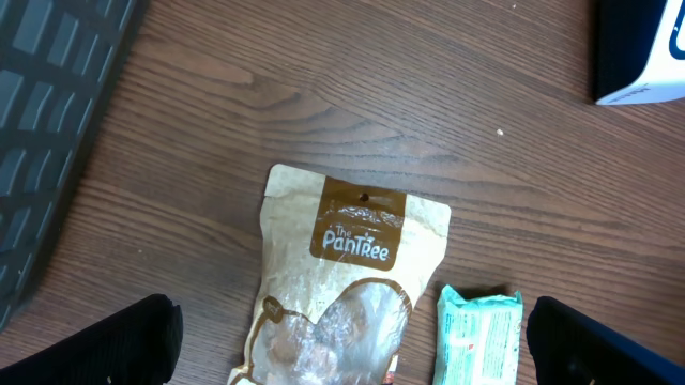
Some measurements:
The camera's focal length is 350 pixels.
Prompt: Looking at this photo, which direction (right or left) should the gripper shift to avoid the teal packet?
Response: Left.

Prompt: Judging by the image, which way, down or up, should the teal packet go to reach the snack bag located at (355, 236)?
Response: Up.

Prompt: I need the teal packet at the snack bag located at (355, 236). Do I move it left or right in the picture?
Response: Left.

